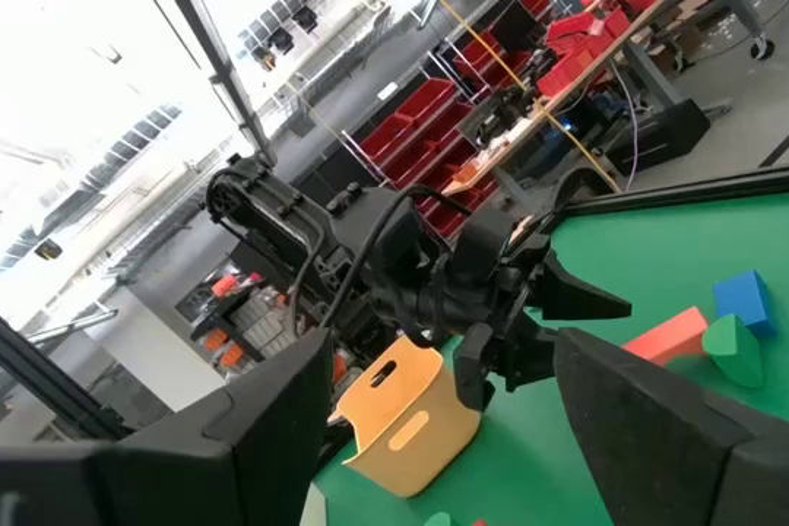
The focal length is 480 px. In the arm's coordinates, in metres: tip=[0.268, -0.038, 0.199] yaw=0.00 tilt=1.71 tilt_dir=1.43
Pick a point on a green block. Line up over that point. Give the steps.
Green block: at (731, 344)
Where the gripper would land: below the image
Gap right in the image ≈ 0.097 m
Gap up in the image ≈ 0.169 m
Image right, in the arm's axes = (cos(yaw), sin(yaw)) = (cos(0.00), sin(0.00)) = (1.000, 0.000)
Image up, in the arm's axes = (-sin(yaw), cos(yaw)) = (0.000, 1.000)
Move = gap right × image right + gap up × image up = 0.097 × (1.000, 0.000) + 0.169 × (0.000, 1.000) = (0.097, 0.169) m
Goal = tip + move = (0.268, -0.038) + (0.097, 0.169) = (0.365, 0.131) m
Length of the move = √(0.097² + 0.169²) = 0.195 m
Already lined up (within 0.02 m)? 0.195 ≥ 0.02, so no
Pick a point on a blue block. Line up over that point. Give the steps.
Blue block: at (740, 292)
Where the gripper would land: below the image
Gap right in the image ≈ 0.141 m
Gap up in the image ≈ 0.223 m
Image right, in the arm's axes = (cos(yaw), sin(yaw)) = (cos(0.00), sin(0.00)) = (1.000, 0.000)
Image up, in the arm's axes = (-sin(yaw), cos(yaw)) = (0.000, 1.000)
Move = gap right × image right + gap up × image up = 0.141 × (1.000, 0.000) + 0.223 × (0.000, 1.000) = (0.141, 0.223) m
Goal = tip + move = (0.268, -0.038) + (0.141, 0.223) = (0.409, 0.185) m
Length of the move = √(0.141² + 0.223²) = 0.264 m
Already lined up (within 0.02 m)? 0.264 ≥ 0.02, so no
